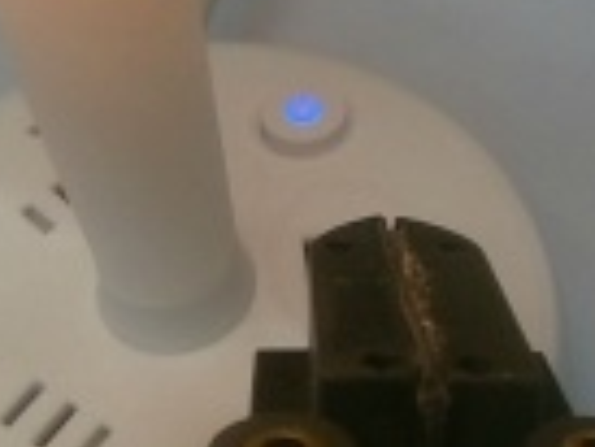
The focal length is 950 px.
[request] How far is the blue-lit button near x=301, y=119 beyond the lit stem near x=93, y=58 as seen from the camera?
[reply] about 6.8 cm
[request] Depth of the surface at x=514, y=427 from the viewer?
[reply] about 7.7 cm
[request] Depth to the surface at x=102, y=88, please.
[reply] about 10.0 cm
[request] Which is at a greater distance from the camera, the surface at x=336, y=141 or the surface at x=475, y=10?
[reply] the surface at x=475, y=10
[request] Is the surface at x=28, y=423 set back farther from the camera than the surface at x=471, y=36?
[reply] nope
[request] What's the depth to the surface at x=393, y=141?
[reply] about 16.4 cm
